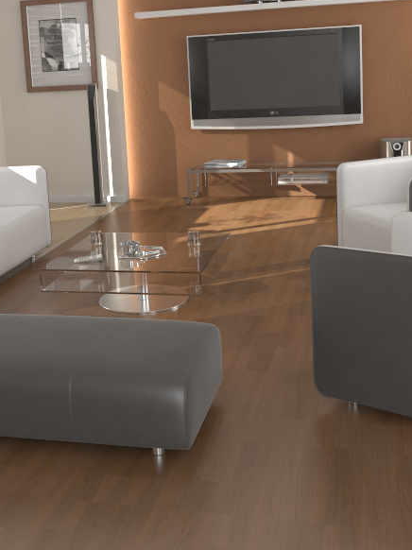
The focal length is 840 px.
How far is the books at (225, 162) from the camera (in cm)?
784.0
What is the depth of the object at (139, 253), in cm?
479.2
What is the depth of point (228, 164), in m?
7.833
